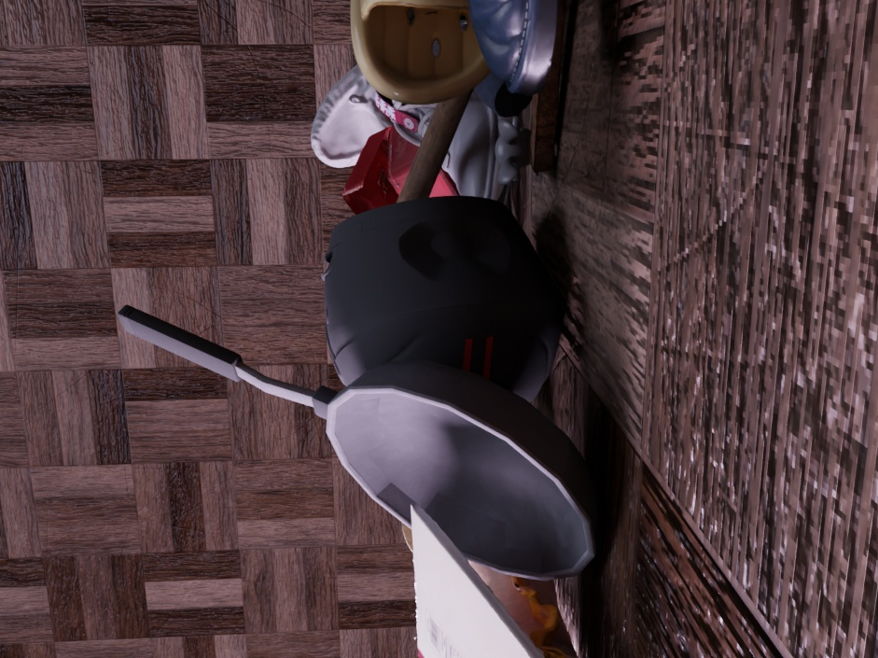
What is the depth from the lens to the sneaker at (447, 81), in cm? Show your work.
Edge pixels: (376, 9), (430, 194)
True span across the line of sight ≈ 18.3 cm
Apparent span = √((430 − 376)² + (194 − 9)²) = 193 px
Focal length ≈ 860 px
Distance from the camera = focal length × true span ÷ apparent span = 860 × 18.3 ÷ 193 = 81.5 cm
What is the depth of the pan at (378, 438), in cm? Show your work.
Edge pixels: (117, 313), (595, 551)
True span across the line of sight ≈ 34.0 cm
Apparent span = √((595 − 117)² + (551 − 313)²) = 534 px
Distance from the camera = focal length × true span ÷ apparent span = 860 × 34.0 ÷ 534 = 54.8 cm
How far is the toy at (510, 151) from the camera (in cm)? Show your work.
Edge pixels: (512, 117), (512, 182)
True span across the line of sight ≈ 4.9 cm
Apparent span = 182 − 117 = 65 px
Distance from the camera = focal length × true span ÷ apparent span = 860 × 4.9 ÷ 65 = 64.8 cm
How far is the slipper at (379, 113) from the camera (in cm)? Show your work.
Edge pixels: (319, 104), (478, 151)
True span across the line of sight ≈ 18.8 cm
Apparent span = √((478 − 319)² + (151 − 104)²) = 166 px
Distance from the camera = focal length × true span ÷ apparent span = 860 × 18.8 ÷ 166 = 97.4 cm
